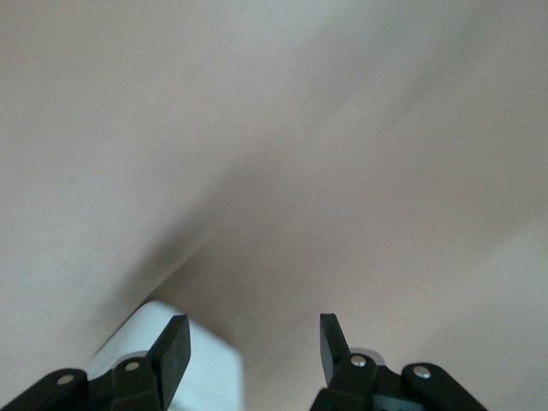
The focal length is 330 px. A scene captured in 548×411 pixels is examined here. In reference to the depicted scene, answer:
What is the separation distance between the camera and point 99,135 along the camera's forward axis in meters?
0.307

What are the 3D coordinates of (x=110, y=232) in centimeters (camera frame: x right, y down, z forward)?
(-16.9, 2.6, 33.6)

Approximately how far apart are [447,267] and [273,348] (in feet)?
0.765

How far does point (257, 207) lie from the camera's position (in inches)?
13.63

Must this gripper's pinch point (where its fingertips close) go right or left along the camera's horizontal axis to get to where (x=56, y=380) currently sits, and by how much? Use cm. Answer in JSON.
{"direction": "left", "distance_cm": 5.7}

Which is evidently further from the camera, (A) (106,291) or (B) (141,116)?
(A) (106,291)

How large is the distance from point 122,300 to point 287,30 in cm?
32.5

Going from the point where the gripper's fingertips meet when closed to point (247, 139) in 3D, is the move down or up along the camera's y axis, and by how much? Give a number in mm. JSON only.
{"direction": "up", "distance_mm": 125}

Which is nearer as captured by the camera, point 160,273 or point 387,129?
point 387,129

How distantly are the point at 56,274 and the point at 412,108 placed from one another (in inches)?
15.88

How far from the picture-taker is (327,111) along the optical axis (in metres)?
0.321

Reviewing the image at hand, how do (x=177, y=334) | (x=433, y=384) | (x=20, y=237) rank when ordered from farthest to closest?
1. (x=20, y=237)
2. (x=177, y=334)
3. (x=433, y=384)

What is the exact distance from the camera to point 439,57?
315 millimetres

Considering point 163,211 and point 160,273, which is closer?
point 163,211

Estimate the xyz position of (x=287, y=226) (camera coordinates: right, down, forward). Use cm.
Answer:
(1.2, 2.1, 35.7)

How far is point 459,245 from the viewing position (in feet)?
1.271

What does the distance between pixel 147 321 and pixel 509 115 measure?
42.7 centimetres

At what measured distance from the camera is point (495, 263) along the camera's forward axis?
0.401 m

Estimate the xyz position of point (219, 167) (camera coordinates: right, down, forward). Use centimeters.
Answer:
(-5.6, -3.9, 32.8)

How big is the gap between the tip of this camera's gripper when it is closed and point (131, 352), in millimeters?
184

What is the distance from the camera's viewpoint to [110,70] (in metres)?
0.290

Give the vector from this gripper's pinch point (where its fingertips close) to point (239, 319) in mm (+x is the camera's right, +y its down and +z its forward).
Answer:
(-33, 73, 226)

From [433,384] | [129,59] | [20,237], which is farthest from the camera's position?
[20,237]

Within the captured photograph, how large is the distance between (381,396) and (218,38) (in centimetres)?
29.2

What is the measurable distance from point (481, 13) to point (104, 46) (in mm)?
342

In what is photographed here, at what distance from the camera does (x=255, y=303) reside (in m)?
0.385

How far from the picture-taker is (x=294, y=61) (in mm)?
302
